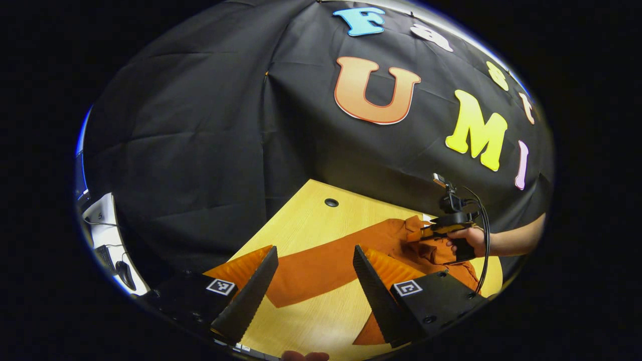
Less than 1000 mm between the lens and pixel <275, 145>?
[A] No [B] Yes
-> B
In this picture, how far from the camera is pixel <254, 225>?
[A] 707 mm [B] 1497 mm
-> A
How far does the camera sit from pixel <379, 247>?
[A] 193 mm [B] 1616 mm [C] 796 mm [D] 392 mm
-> D
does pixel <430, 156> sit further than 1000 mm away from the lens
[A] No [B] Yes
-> A
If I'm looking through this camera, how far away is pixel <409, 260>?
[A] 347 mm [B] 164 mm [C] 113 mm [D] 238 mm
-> A
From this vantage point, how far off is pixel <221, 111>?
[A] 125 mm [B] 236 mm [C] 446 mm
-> C
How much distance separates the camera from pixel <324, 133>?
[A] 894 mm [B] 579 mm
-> B
